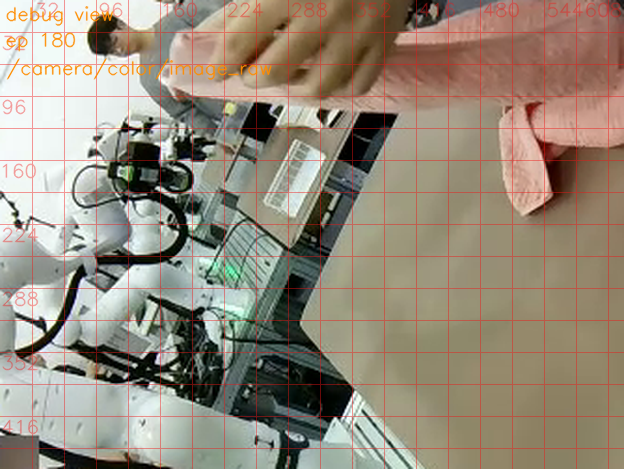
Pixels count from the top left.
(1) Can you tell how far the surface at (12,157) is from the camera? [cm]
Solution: I'd say 379.7 centimeters.
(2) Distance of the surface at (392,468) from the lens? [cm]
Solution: Its depth is about 103.6 centimeters.
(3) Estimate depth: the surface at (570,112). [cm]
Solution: Estimated at 69.5 centimeters.
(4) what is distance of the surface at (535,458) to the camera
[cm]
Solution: Close to 56.6 centimeters.
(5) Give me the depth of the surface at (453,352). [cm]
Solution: Estimated at 76.6 centimeters.
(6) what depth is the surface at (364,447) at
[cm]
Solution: The surface at (364,447) sits about 114.9 centimeters away.
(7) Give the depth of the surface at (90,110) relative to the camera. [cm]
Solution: Approximately 386.6 centimeters.
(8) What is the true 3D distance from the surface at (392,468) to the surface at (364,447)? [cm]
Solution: approx 11.9 centimeters
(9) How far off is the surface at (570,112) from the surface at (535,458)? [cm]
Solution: Looks like 37.5 centimeters.
